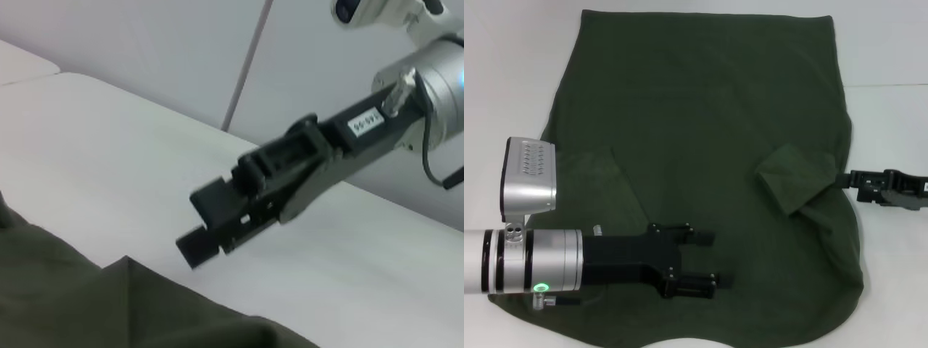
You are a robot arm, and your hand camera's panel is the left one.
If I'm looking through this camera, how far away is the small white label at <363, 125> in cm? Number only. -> 43.4
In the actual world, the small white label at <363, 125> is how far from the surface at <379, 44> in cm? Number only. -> 30.7
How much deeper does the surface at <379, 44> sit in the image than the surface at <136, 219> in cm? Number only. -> 18.9
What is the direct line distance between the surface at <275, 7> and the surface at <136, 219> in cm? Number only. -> 30.9
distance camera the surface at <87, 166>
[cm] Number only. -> 58.4
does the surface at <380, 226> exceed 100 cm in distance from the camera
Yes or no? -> no
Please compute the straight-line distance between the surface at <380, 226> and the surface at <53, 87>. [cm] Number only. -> 34.4
